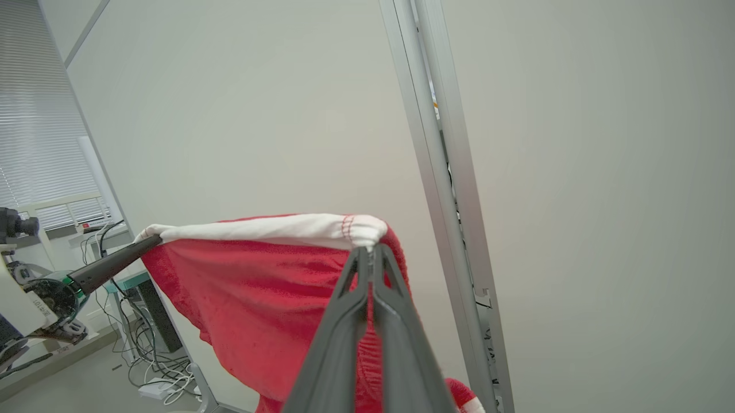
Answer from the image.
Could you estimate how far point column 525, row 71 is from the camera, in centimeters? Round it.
About 32 cm
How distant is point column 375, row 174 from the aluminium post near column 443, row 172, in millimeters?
About 103 mm
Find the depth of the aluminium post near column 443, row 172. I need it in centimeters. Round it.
About 40 cm
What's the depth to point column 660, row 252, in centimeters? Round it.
About 30 cm
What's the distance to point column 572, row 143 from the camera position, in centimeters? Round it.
About 32 cm
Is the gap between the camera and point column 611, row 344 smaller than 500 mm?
Yes
